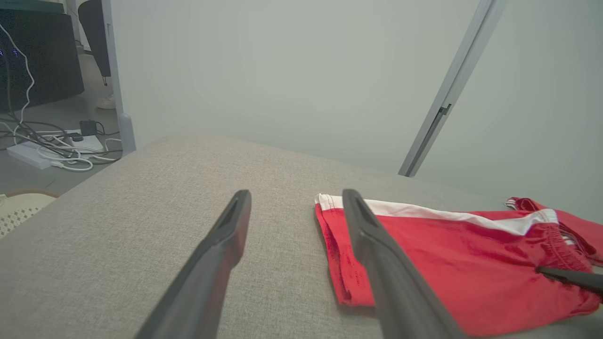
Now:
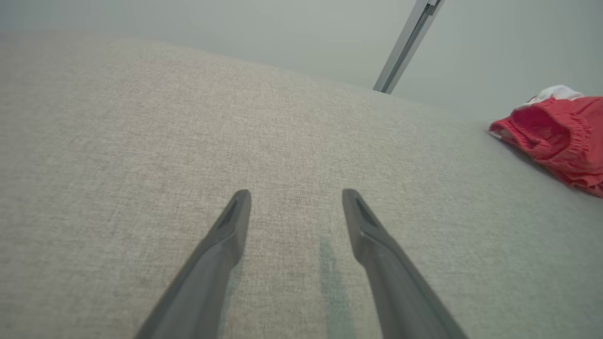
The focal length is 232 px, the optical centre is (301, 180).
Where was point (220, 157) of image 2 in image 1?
[299, 220]
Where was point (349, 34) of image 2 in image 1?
[377, 131]
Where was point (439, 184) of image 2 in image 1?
[430, 245]
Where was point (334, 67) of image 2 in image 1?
[366, 154]
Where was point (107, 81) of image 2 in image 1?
[237, 175]
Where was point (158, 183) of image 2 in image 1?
[273, 231]
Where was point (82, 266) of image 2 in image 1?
[249, 262]
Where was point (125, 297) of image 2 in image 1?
[267, 276]
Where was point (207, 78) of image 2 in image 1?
[286, 173]
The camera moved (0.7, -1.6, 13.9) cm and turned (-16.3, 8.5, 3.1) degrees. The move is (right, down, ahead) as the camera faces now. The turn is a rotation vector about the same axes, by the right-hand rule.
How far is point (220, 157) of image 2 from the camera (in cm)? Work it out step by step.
Match in image 1: (299, 220)
Lens distortion: small
With the camera's turn undone = (299, 220) rotated by (16.3, -8.5, -3.1) degrees = (265, 154)
Parallax in x = 265 - 220 = 45 px
Pixels from centre = 265 - 301 = -36 px
Depth = (focal length * move right - pixels from centre * move ahead) / parallax = (232 * 0.7 - (-36) * 13.9) / 45 = (162.4 - (-500.4)) / 45 = 662.8 / 45 = 14.7 cm
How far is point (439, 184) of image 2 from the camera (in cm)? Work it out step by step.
Match in image 1: (430, 245)
Lens distortion: small
With the camera's turn undone = (430, 245) rotated by (16.3, -8.5, -3.1) degrees = (386, 170)
Parallax in x = 386 - 439 = -53 px
Pixels from centre = 386 - 301 = 85 px
Depth = (focal length * move right - pixels from centre * move ahead) / parallax = (232 * 0.7 - 85 * 13.9) / (-53) = (162.4 - 1181.5) / (-53) = -1019.1 / (-53) = 19.2 cm
